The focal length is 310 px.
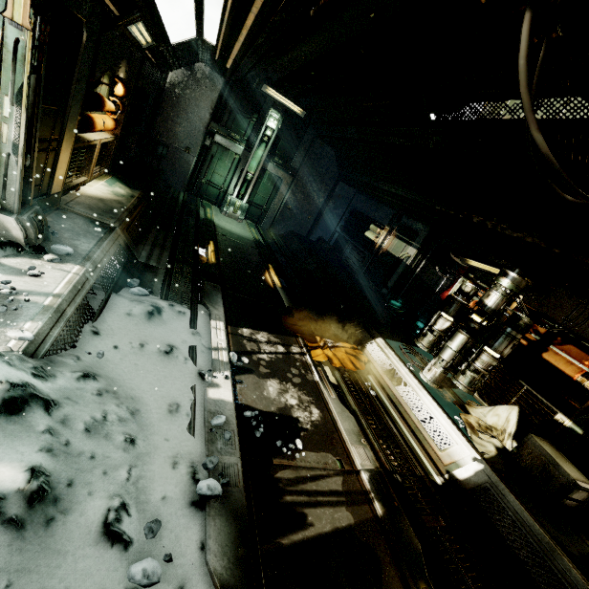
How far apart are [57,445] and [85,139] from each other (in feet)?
17.2

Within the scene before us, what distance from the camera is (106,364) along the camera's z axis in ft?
9.82

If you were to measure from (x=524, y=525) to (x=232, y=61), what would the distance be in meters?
10.1

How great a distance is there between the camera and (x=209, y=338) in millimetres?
4407

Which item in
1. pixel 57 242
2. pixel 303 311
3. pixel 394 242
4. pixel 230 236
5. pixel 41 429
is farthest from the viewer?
pixel 394 242

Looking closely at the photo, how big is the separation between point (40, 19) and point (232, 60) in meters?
6.02

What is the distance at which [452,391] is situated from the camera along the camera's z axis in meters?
5.96

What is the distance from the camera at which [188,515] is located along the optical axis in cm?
228

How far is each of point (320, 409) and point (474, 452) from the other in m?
2.31

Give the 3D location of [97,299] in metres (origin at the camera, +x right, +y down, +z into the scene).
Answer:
(-2.39, 0.06, 3.72)

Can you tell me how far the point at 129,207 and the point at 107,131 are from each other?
7.55ft

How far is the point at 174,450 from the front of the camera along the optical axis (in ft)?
8.67

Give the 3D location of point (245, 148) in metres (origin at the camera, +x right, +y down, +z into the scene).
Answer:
(-1.82, -5.41, 11.30)

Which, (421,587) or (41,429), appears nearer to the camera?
(41,429)

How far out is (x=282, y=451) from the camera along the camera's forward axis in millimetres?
3276

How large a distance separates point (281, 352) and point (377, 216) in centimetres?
804

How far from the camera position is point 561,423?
506cm

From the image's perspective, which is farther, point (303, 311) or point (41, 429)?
point (303, 311)

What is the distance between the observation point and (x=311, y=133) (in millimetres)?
11628

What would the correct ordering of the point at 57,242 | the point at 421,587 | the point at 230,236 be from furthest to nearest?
the point at 230,236 > the point at 57,242 > the point at 421,587

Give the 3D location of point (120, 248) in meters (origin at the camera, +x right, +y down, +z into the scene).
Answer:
(-2.74, -0.74, 4.84)

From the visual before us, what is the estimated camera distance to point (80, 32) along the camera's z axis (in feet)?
11.4

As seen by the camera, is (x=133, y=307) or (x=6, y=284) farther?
(x=133, y=307)
